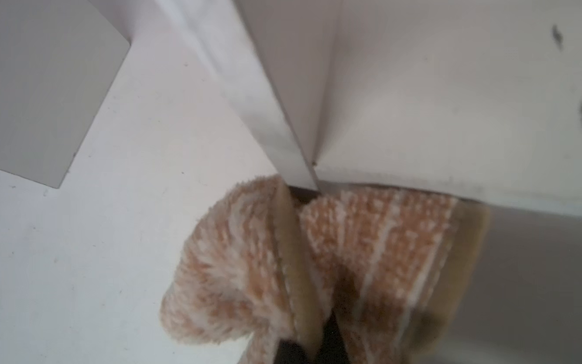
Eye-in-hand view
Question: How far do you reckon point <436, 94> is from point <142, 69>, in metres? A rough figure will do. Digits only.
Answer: 0.29

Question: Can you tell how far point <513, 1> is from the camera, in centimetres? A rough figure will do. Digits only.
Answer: 9

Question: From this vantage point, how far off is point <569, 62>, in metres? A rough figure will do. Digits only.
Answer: 0.08

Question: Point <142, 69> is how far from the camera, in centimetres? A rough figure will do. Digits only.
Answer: 29

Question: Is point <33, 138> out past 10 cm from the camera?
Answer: yes

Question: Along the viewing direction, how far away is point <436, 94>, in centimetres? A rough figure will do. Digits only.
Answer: 9

